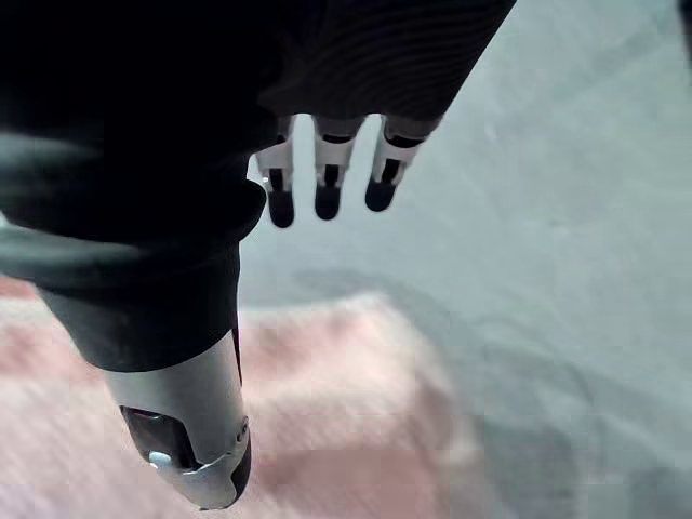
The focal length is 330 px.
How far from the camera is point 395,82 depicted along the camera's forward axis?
6.6cm

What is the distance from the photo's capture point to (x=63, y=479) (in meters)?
0.150

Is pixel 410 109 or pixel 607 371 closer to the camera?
pixel 410 109

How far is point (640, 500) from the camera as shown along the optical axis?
311 millimetres

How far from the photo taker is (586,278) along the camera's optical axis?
0.328 meters

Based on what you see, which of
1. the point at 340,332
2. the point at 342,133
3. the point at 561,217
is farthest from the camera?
the point at 561,217

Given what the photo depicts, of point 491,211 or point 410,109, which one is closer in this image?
point 410,109

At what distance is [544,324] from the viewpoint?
0.294m

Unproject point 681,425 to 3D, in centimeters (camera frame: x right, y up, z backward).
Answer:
(38.7, -17.2, -35.4)

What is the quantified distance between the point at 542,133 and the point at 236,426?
0.396 meters

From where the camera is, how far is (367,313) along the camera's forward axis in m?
0.227

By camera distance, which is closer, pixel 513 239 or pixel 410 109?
pixel 410 109

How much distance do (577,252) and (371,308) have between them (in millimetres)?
246

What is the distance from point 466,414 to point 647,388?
0.248 meters

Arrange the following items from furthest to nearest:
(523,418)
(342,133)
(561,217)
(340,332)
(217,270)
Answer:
1. (561,217)
2. (523,418)
3. (340,332)
4. (342,133)
5. (217,270)

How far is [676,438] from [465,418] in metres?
0.303

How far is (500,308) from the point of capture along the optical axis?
27.7cm

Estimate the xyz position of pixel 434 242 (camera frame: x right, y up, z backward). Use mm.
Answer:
(78, 24, -260)

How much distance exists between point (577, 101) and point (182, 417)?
1.618 ft

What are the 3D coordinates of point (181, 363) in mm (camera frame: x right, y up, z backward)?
(-29, -17, -61)

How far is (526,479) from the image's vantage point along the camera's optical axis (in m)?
0.260

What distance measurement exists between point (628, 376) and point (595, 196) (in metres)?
0.193

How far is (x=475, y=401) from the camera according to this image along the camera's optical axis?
9.89 inches
